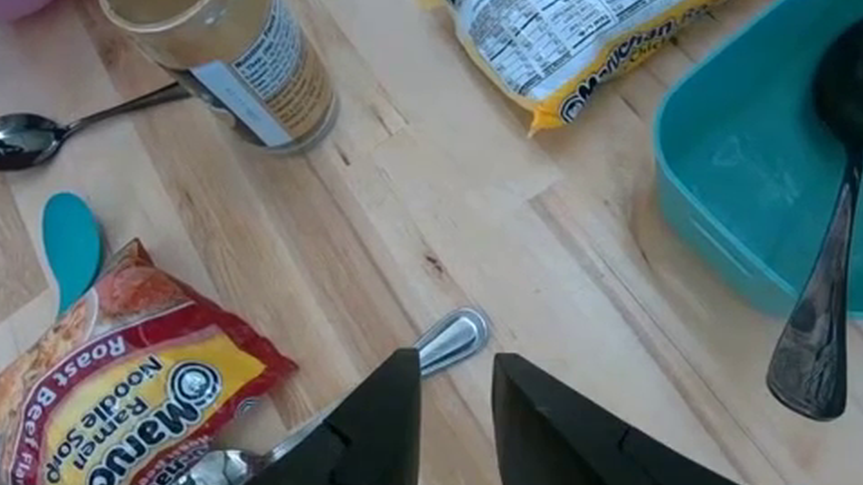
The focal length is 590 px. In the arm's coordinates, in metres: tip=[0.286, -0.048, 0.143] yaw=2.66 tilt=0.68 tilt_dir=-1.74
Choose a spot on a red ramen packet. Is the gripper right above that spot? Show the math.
Red ramen packet: at (96, 418)
Going straight down, the gripper lands at: (516, 416)
Offset right in the image ≈ -0.172 m
Offset up in the image ≈ -0.002 m
Image right, in the arm's axes = (cos(yaw), sin(yaw)) = (cos(2.66), sin(2.66)) = (-0.886, 0.463)
Image up, in the arm's axes = (-sin(yaw), cos(yaw)) = (-0.463, -0.886)
Move = offset right × image right + offset up × image up = -0.172 × (-0.886, 0.463) + (-0.002) × (-0.463, -0.886) = (0.153, -0.078) m
Goal = tip + move = (0.286, -0.048) + (0.153, -0.078) = (0.439, -0.126) m
Distance to move = √(0.153² + (-0.078)²) = 0.172 m
Lined up (within 0.02 m)? 0.172 ≥ 0.02, so no
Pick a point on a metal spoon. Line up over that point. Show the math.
Metal spoon: at (453, 339)
Going straight down, the gripper lands at: (516, 416)
Offset right in the image ≈ -0.026 m
Offset up in the image ≈ 0.035 m
Image right, in the arm's axes = (cos(yaw), sin(yaw)) = (cos(2.66), sin(2.66)) = (-0.886, 0.463)
Image up, in the arm's axes = (-sin(yaw), cos(yaw)) = (-0.463, -0.886)
Move = offset right × image right + offset up × image up = -0.026 × (-0.886, 0.463) + 0.035 × (-0.463, -0.886) = (0.007, -0.043) m
Goal = tip + move = (0.286, -0.048) + (0.007, -0.043) = (0.293, -0.091) m
Distance to move = √(0.007² + (-0.043)²) = 0.044 m
Already lined up (within 0.02 m)? 0.044 ≥ 0.02, so no
